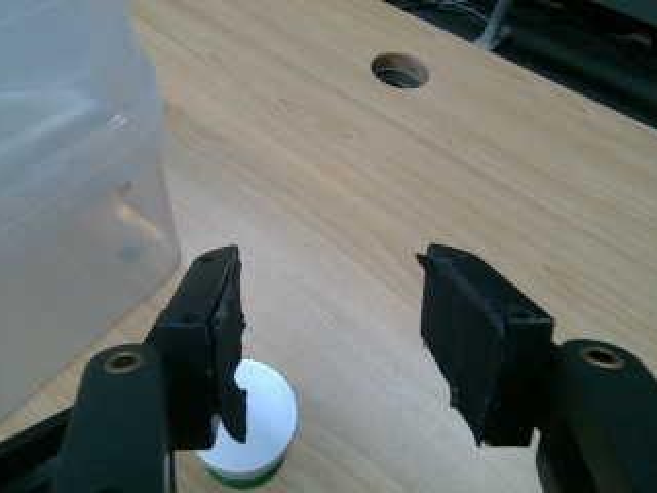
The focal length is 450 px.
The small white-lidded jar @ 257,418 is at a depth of sixteen centimetres.
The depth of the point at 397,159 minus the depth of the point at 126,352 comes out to twenty-five centimetres.
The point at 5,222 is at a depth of thirteen centimetres.
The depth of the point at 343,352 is twenty-three centimetres.
